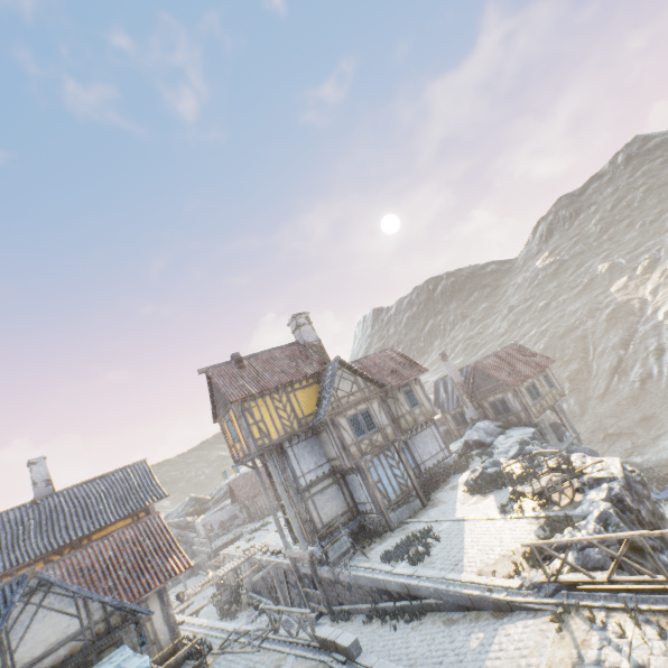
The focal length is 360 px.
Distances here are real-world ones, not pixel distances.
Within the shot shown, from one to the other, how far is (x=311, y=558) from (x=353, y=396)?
900 cm

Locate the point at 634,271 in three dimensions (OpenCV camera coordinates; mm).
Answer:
(55309, -11232, 64710)

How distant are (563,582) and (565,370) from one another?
5480 cm

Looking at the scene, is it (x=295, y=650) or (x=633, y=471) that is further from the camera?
(x=633, y=471)

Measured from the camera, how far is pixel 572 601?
8.47 metres

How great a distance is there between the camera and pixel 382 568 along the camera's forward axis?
15045mm

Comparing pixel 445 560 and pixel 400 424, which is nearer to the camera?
pixel 445 560

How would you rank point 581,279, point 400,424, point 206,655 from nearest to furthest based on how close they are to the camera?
point 206,655, point 400,424, point 581,279

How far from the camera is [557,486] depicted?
13.2 metres

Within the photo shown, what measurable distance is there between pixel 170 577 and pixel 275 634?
5.98m

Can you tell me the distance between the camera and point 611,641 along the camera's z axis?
704 centimetres

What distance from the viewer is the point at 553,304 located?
78337 millimetres

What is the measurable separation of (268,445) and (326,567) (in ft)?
21.9

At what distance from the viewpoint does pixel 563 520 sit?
39.2ft

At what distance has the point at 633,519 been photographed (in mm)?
11547

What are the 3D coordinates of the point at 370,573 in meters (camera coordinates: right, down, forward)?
(1.60, 10.48, 15.54)

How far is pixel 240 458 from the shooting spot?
70.3 feet

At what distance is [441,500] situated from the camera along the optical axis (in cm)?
2035

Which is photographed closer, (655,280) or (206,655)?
(206,655)

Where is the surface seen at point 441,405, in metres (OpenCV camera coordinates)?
(10.78, 7.26, 35.75)

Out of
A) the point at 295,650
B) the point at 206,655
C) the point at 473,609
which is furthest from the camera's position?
the point at 206,655

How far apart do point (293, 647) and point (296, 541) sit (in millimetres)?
9443

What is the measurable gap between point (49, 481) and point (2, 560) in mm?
4760
